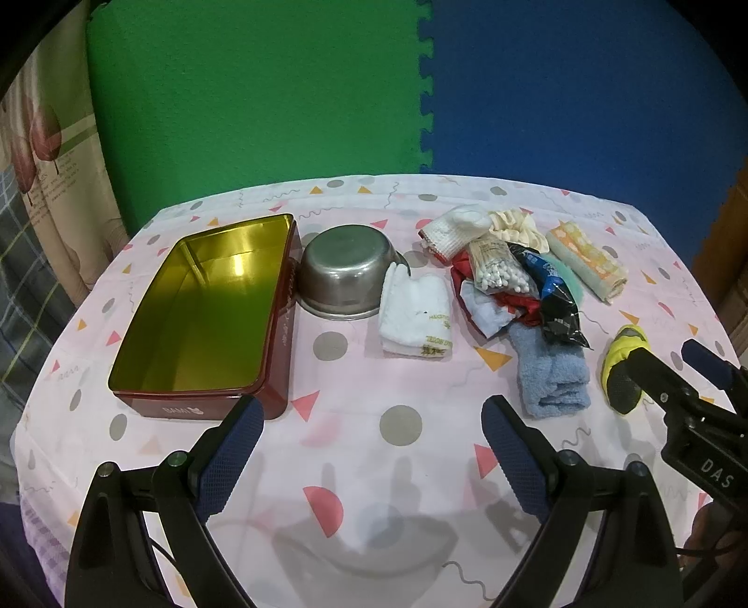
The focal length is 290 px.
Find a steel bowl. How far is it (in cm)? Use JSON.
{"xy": [344, 267], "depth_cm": 26.8}
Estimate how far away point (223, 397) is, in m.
0.18
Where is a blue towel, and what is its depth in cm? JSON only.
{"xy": [554, 372], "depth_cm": 18.0}
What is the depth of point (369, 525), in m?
0.15
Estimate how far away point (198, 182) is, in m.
0.51
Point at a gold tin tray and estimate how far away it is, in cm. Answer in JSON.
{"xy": [209, 334], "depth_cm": 27.1}
